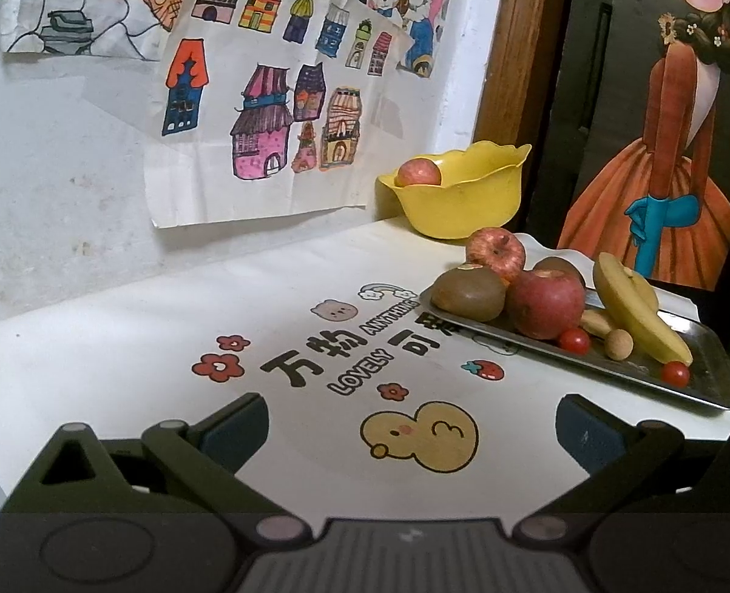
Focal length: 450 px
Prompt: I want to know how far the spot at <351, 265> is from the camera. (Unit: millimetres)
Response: I'd say 465 millimetres.

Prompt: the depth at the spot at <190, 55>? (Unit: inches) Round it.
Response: It's 12 inches away.

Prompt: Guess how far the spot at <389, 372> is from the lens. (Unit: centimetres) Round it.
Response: Maybe 29 centimetres.

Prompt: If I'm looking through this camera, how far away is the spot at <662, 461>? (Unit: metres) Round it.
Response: 0.07 metres.

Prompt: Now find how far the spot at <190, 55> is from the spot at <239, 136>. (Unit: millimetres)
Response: Close to 97 millimetres.

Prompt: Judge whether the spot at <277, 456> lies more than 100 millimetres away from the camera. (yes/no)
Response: Yes

